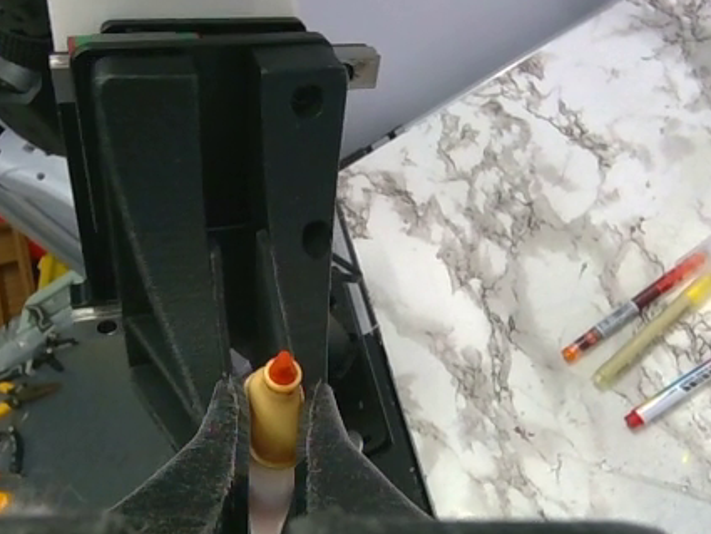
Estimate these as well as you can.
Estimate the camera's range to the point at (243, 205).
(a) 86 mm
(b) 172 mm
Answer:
b
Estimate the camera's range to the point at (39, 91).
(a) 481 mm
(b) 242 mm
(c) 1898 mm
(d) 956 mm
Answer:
b
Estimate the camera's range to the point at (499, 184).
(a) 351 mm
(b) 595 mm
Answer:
b
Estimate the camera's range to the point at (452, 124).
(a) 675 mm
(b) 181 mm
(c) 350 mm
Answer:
a
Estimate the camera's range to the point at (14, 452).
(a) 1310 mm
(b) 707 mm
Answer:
b
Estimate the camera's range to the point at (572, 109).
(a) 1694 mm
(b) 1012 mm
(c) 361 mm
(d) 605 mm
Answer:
d
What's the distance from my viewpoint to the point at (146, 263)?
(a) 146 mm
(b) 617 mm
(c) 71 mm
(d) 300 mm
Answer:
a
